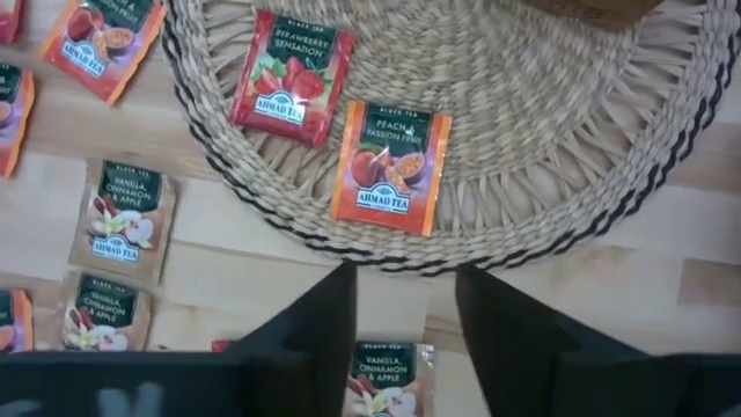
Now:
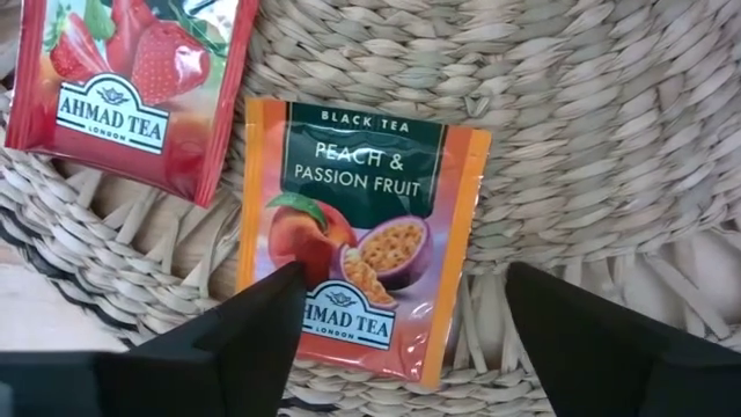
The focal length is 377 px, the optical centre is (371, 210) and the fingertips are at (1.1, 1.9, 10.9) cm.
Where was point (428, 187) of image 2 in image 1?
[425, 140]
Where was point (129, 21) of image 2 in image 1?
[293, 69]
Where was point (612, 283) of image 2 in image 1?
[500, 187]
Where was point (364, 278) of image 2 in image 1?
[396, 180]
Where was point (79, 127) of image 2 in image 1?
[264, 113]
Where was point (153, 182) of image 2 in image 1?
[295, 137]
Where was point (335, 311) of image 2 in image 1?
[381, 197]
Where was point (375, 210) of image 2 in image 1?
[402, 149]
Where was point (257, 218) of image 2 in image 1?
[348, 154]
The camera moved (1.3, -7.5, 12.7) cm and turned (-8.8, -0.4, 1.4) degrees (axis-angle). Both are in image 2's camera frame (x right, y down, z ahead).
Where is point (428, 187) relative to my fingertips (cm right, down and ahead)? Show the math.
Same point in image 1: (425, 140)
Lens distortion: small
Without the rotation = (425, 140) rotated by (8.8, 0.4, -1.4) degrees = (427, 76)
Disparity in y = 76 - 187 = -111 px
Pixels from centre = 76 - 210 = -134 px
Depth = (focal length * move down - pixels from centre * move ahead) / disparity = (377 * (-7.5) - (-134) * 12.7) / (-111) = (-2827.5 - (-1701.8)) / (-111) = -1125.7 / (-111) = 10.1 cm
Right of the camera = (x - centre x) * depth / focal length = (428 - 371) * 10.1 / 377 = 1.5 cm
Down from the camera = (y - centre y) * depth / focal length = (187 - 210) * 10.1 / 377 = -0.6 cm
Offset = (right, down, depth) - fingertips = (1.5, -0.6, 10.1) - (1.1, 1.9, 10.9) = (0.4, -2.5, -0.8) cm
Between the fingers? no
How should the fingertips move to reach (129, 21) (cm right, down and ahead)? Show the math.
Same point in image 1: (293, 69)
Lens distortion: small
Without the rotation = (293, 69) rotated by (8.8, 0.4, -1.4) degrees = (286, 1)
Disparity in x = 286 - 129 = 157 px
Pixels from centre = 286 - 371 = -85 px
Depth = (focal length * move right - pixels from centre * move ahead) / disparity = (377 * 1.3 - (-85) * 12.7) / 157 = (490.1 - (-1079.5)) / 157 = 1569.6 / 157 = 10.0 cm
Right of the camera = (x - centre x) * depth / focal length = (129 - 371) * 10.0 / 377 = -6.4 cm
Down from the camera = (y - centre y) * depth / focal length = (21 - 210) * 10.0 / 377 = -5.0 cm
Offset = (right, down, depth) - fingertips = (-6.4, -5.0, 10.0) - (1.1, 1.9, 10.9) = (-7.5, -6.9, -0.9) cm
Between the fingers? no
